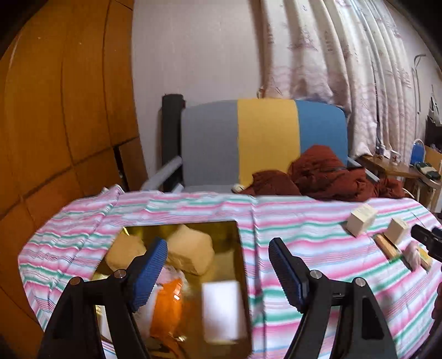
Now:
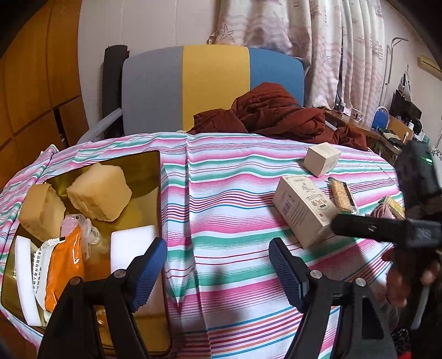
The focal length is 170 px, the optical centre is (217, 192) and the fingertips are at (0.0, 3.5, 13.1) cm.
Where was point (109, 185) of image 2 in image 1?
[200, 248]
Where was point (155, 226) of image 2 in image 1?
[238, 281]
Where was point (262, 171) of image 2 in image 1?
[314, 236]
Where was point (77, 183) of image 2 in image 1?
[172, 243]
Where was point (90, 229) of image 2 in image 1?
[184, 280]
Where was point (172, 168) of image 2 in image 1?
[243, 232]
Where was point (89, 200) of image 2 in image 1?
[185, 259]
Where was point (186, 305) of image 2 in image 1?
[256, 333]
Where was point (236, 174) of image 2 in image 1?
[294, 241]
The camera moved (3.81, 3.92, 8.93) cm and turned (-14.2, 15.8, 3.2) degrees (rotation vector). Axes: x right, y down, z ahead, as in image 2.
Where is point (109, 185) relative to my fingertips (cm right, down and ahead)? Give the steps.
Match in image 1: (200, 248)
Lens distortion: too large to triangulate
Depth ≈ 18.3 cm
Right of the camera ≈ -13.6 cm
Down from the camera ≈ -0.9 cm
Offset = (right, down, depth) - fingertips = (-13.6, -0.9, 18.3) - (0.0, 3.5, 13.1) = (-13.6, -4.4, 5.2) cm
Between the fingers? no
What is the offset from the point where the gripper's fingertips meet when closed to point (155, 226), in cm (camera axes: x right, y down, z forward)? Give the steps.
Match in image 1: (238, 281)
Lens distortion: too large to triangulate
Depth ≈ 17.5 cm
Right of the camera ≈ -6.7 cm
Down from the camera ≈ 3.7 cm
Offset = (right, down, depth) - fingertips = (-6.7, 3.7, 17.5) - (0.0, 3.5, 13.1) = (-6.7, 0.2, 4.4) cm
Between the fingers? no
